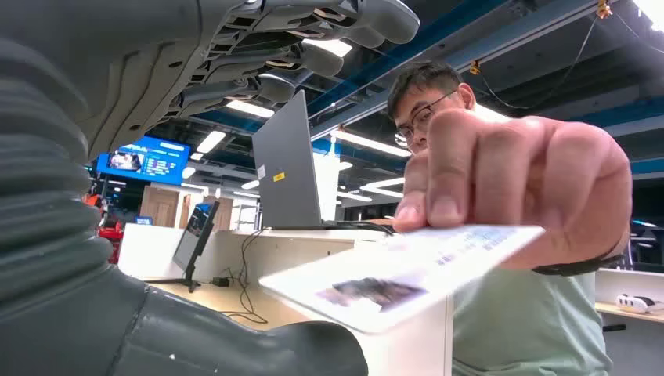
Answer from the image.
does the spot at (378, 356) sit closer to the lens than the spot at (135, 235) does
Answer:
Yes.
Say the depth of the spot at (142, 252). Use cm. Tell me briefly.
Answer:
Roughly 127 centimeters from the viewpoint.
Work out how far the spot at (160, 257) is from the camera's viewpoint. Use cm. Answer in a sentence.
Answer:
The depth is 130 centimeters.
